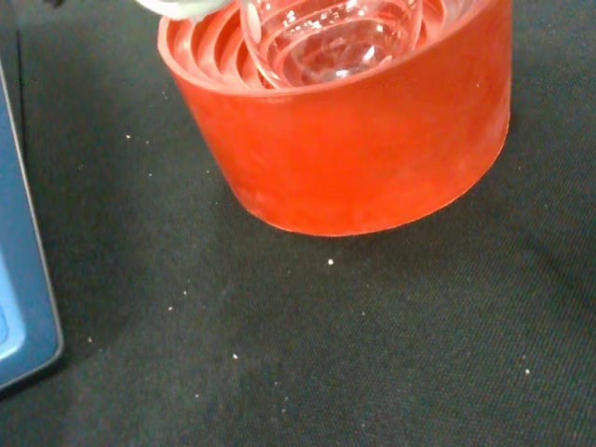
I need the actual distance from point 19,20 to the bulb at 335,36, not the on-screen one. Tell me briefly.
That's roughly 247 millimetres.
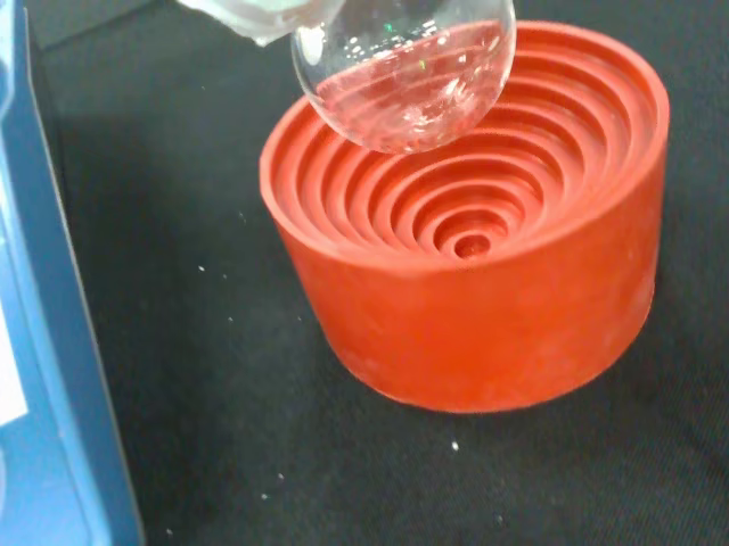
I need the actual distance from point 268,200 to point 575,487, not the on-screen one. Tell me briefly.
That's roughly 92 millimetres.
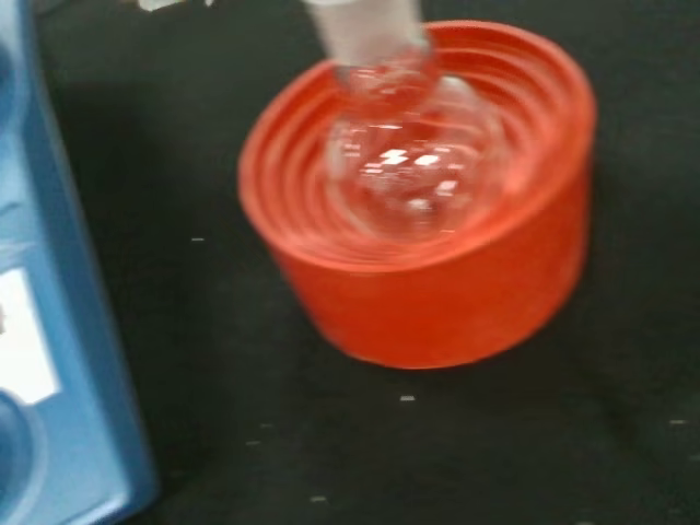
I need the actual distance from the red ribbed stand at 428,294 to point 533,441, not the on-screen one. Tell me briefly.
That's roughly 47 millimetres.
